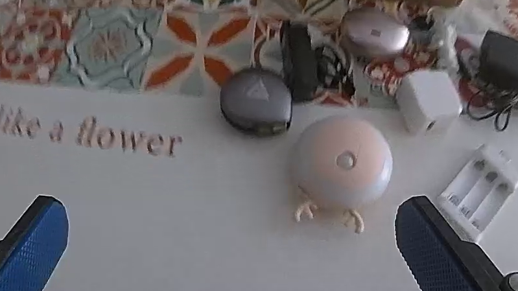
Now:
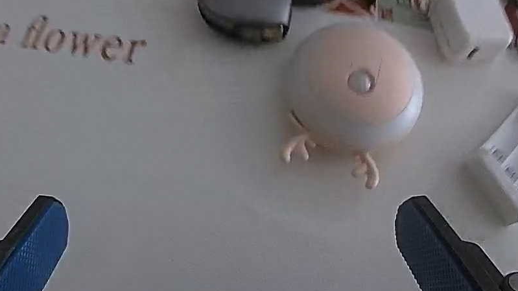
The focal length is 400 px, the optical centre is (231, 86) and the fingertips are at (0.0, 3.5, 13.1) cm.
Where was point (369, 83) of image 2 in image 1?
[352, 161]
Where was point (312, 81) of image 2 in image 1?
[311, 162]
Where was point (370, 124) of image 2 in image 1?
[354, 190]
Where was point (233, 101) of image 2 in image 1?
[254, 181]
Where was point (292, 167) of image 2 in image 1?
[301, 225]
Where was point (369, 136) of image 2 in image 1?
[354, 199]
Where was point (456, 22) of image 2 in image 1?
[416, 106]
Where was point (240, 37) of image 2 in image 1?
[256, 132]
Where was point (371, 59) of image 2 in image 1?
[352, 143]
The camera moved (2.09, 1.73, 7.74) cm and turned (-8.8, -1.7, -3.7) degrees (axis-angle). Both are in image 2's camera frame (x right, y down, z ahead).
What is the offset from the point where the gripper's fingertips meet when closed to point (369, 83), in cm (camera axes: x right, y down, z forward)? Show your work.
Same point in image 1: (352, 161)
Lens distortion: too large to triangulate
Depth by eye ~ 18.0 cm
Right of the camera ~ 6.5 cm
Down from the camera ~ -0.1 cm
From the fingertips = (right, down, depth) - fingertips = (6.5, -0.1, 18.0) - (0.0, 3.5, 13.1) = (6.5, -3.6, 4.9) cm
Between the fingers? no
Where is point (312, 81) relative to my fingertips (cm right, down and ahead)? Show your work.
Same point in image 1: (311, 162)
Lens distortion: too large to triangulate
Depth by eye ~ 18.7 cm
Right of the camera = (x - centre x) * depth / focal length = (312 - 231) * 18.7 / 400 = 3.8 cm
Down from the camera = (y - centre y) * depth / focal length = (81 - 86) * 18.7 / 400 = -0.2 cm
From the fingertips = (right, down, depth) - fingertips = (3.8, -0.2, 18.7) - (0.0, 3.5, 13.1) = (3.8, -3.7, 5.6) cm
Between the fingers? no
